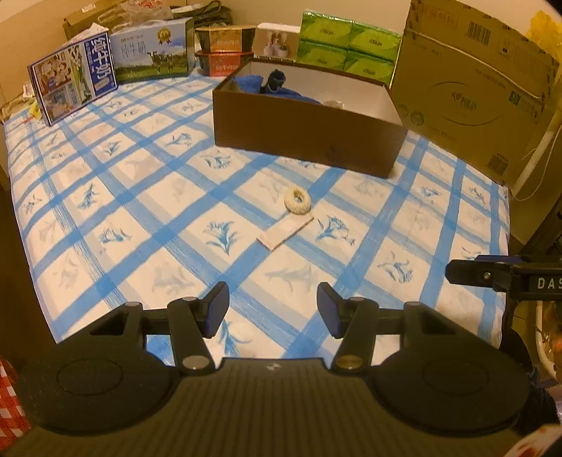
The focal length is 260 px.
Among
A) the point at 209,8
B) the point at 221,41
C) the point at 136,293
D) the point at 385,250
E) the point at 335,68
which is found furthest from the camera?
the point at 209,8

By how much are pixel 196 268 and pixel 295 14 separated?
1.355 meters

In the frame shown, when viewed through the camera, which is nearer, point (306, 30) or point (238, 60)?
point (306, 30)

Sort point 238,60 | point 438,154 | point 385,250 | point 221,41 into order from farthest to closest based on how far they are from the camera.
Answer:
point 238,60
point 221,41
point 438,154
point 385,250

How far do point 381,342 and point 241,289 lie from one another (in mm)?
182

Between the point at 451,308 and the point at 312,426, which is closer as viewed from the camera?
the point at 312,426

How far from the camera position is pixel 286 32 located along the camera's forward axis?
0.588 m

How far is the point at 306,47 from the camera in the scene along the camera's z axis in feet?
1.913

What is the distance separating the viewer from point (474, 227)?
0.403 m

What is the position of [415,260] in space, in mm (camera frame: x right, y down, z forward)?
(215, 57, 351)

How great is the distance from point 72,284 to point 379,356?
1.331 ft

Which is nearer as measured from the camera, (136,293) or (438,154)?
(136,293)

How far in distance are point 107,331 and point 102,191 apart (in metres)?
0.411

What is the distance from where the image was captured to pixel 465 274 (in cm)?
15.4

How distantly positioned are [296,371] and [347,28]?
0.727m

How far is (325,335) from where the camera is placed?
0.911 feet

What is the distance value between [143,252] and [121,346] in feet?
0.975

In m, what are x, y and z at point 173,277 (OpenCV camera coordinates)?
(-0.125, 0.069, 0.308)

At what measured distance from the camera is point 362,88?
55.4 cm

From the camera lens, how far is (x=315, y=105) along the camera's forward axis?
0.388m

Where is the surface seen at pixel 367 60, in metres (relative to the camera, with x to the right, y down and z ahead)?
(0.248, -0.425, 0.560)

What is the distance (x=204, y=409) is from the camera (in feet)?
0.143

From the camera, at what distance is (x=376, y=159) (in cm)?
43.9
